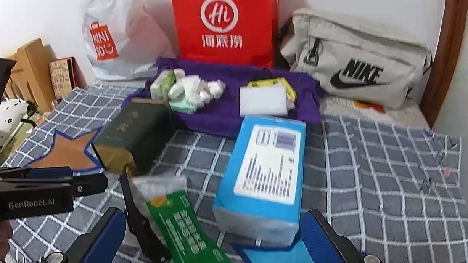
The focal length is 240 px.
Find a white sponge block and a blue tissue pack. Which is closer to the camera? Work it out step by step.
White sponge block: pixel (256, 100), depth ≈ 38.6 cm
Blue tissue pack: pixel (258, 197), depth ≈ 23.3 cm
Depths: 23.3 < 38.6
Closer to the camera: blue tissue pack
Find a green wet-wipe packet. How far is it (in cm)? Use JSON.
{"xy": [199, 260], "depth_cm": 23.3}
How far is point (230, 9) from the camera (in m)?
0.44
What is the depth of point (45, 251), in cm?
24.0
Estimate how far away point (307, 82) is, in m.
0.44
